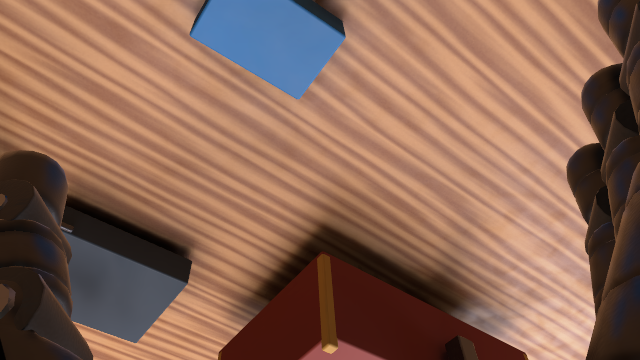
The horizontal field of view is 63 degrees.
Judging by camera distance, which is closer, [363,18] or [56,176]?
[56,176]

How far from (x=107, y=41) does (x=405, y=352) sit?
0.339 m

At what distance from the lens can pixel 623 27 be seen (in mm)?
104

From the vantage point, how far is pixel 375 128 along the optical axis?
0.444 metres

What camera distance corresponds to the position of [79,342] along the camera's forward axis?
0.322 feet

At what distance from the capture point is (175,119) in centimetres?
43.0

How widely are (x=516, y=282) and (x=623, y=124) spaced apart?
505mm

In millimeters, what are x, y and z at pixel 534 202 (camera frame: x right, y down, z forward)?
(205, 21, 503)

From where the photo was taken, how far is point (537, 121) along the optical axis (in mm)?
447

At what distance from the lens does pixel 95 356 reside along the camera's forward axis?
0.619 m

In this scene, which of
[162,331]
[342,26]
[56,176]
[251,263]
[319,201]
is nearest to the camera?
[56,176]

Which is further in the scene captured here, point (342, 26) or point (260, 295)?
point (260, 295)

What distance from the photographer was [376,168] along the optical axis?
1.540ft

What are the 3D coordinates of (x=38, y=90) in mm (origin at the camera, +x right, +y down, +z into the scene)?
(-218, -69, 408)

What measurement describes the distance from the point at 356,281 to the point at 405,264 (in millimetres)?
100

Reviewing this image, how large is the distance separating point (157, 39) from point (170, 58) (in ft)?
0.055

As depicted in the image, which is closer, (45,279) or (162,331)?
(45,279)

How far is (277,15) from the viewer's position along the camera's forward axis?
35.0cm

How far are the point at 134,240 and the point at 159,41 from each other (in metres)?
0.188

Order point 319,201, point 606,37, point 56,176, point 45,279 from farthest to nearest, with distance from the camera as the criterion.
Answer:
point 319,201
point 606,37
point 56,176
point 45,279

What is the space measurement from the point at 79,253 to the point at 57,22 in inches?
7.61

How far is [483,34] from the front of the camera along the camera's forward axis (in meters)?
0.397

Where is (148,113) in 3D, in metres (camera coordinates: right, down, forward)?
(-0.138, -0.054, 0.425)
